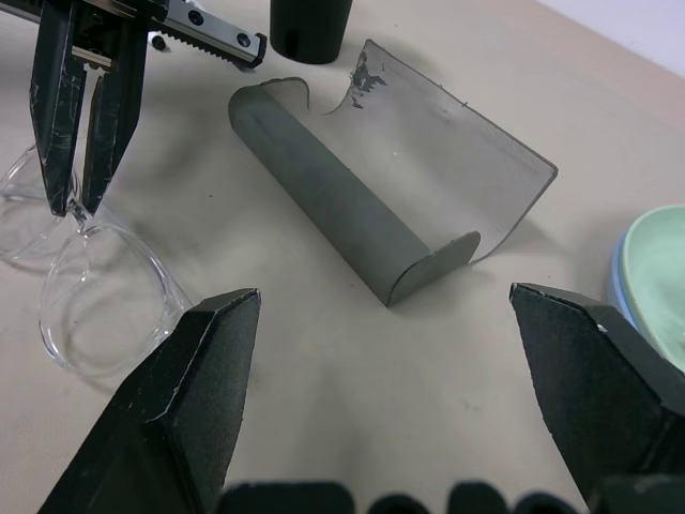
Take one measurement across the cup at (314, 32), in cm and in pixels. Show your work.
Actual size ≈ 5.2 cm
Edges: (270, 32), (344, 32)
Size in the image = 344 − 270 = 74 px
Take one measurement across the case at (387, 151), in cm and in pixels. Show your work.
Actual size ≈ 9.2 cm
Edges: (309, 220), (452, 96)
Size in the image = √((452 − 309)² + (220 − 96)²) = 189 px
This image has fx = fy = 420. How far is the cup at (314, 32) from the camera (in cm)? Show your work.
Distance from the camera = focal length × actual size / size in the image = 420 × 5.2 / 74 = 29.5 cm
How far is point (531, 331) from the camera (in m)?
0.092
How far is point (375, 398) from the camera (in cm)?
15.0
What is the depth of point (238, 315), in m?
0.086
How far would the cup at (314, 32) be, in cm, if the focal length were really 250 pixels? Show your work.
Distance from the camera = focal length × actual size / size in the image = 250 × 5.2 / 74 = 17.6 cm
